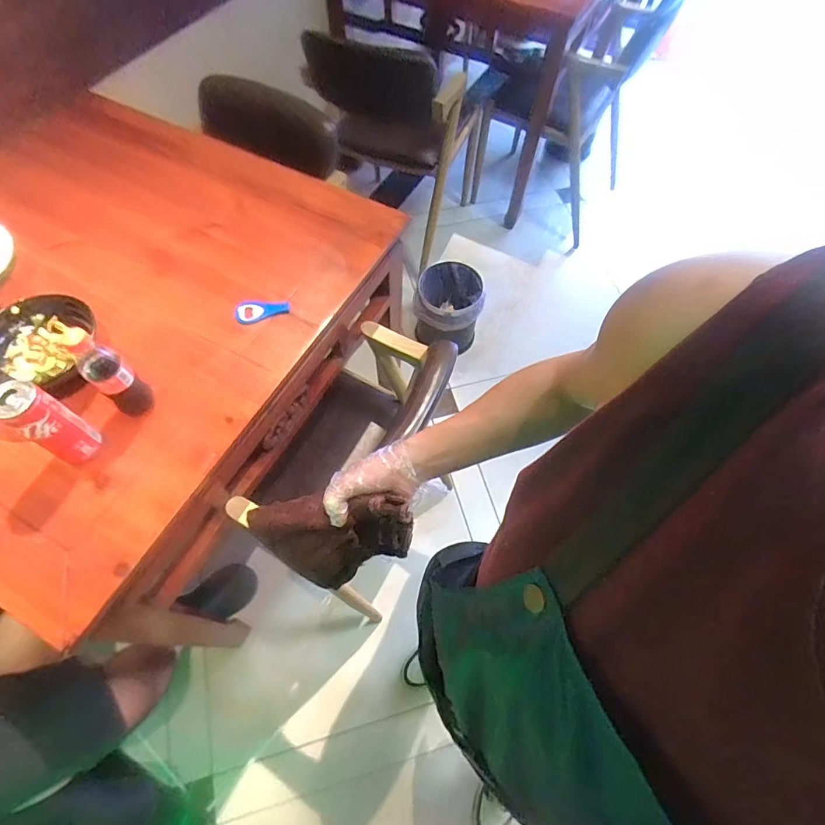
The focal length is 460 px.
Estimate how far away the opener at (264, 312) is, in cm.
81.6
